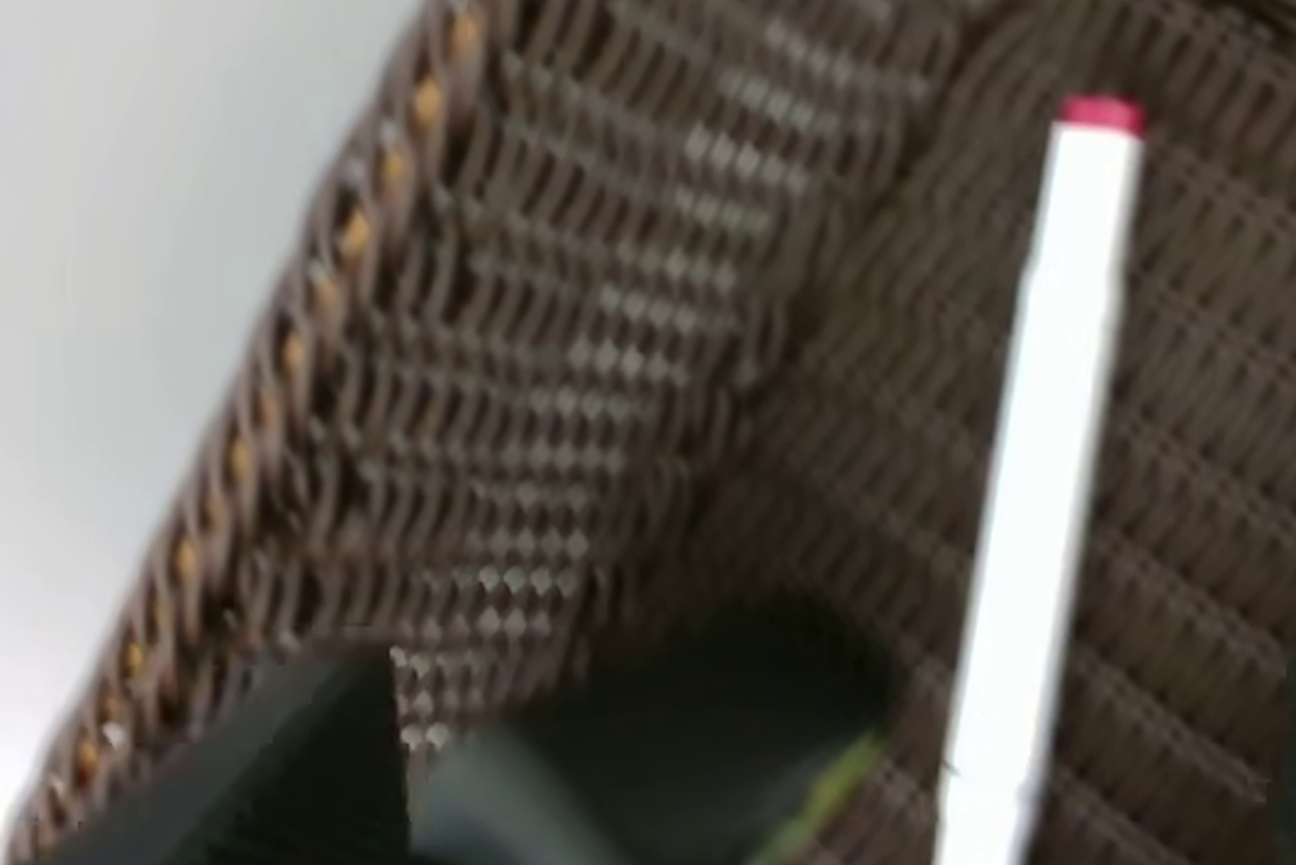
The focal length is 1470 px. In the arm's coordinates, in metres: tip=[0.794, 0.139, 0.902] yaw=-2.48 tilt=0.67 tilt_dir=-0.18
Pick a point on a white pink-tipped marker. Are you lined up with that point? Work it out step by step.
White pink-tipped marker: at (1041, 486)
Going straight down, the gripper lands at: (1207, 554)
Gap right in the image ≈ -0.023 m
Gap up in the image ≈ 0.011 m
Image right, in the arm's axes = (cos(yaw), sin(yaw)) = (cos(-2.48), sin(-2.48)) = (-0.789, -0.614)
Image up, in the arm's axes = (-sin(yaw), cos(yaw)) = (0.614, -0.789)
Move = gap right × image right + gap up × image up = -0.023 × (-0.789, -0.614) + 0.011 × (0.614, -0.789) = (0.025, 0.005) m
New position = tip + move = (0.794, 0.139) + (0.025, 0.005) = (0.819, 0.144) m
Distance to move = √(0.025² + 0.005²) = 0.025 m
Lined up (within 0.02 m)? 0.025 ≥ 0.02, so no
